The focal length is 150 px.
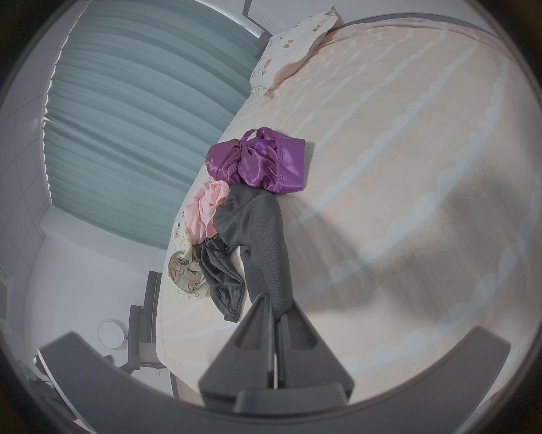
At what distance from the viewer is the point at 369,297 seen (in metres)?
0.090

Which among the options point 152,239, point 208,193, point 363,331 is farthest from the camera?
point 152,239

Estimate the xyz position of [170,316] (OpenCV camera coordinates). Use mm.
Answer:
(-474, 470, 522)

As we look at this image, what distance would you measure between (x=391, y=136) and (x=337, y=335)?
0.194 metres

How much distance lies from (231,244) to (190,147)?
1602mm

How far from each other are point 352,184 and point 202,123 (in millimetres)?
1585

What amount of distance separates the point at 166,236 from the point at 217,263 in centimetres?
264.3

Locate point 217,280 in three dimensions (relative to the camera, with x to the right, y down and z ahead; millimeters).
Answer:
(-96, 114, 240)

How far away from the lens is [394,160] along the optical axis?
0.347 feet

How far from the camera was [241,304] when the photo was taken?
0.197m

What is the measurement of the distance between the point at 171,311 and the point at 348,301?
75.6 centimetres

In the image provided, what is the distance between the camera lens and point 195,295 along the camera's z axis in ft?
0.822

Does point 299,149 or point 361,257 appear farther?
point 299,149

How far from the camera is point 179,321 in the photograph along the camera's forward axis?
0.403 meters

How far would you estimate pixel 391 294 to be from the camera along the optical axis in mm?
79

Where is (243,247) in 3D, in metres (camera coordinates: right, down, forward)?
(-0.038, 0.042, 0.201)

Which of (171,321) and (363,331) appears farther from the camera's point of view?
(171,321)

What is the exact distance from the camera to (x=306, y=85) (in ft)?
0.931

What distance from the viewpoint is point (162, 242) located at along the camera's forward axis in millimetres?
2292

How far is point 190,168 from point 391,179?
5.991ft

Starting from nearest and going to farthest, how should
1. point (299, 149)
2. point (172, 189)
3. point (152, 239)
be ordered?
point (299, 149) < point (172, 189) < point (152, 239)

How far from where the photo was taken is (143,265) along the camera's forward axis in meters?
1.969

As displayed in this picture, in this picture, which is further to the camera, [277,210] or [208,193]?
[208,193]
